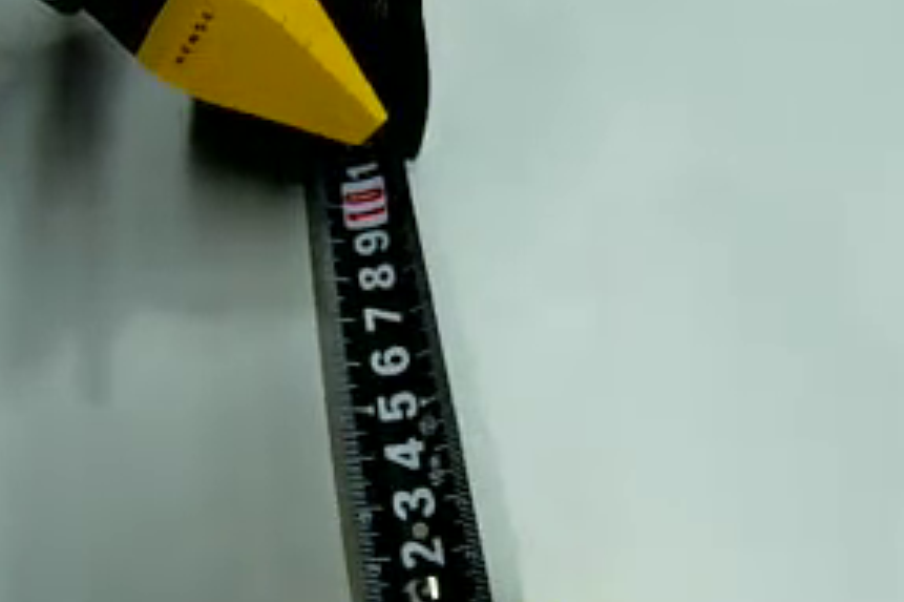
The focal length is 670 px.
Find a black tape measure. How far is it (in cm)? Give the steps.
Position in the image: (404, 480)
Opposite edges: (331, 425), (448, 401)
Span in pixels = sqrt((448 - 331)^2 + (425 - 401)^2) = 119 px
True span ≈ 2.2 cm
Depth = focal length * true span / span in pixels = 670 * 2.2 / 119 = 12.4 cm
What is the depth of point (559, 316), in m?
0.15
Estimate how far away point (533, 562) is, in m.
0.13
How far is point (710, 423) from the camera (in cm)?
14.1
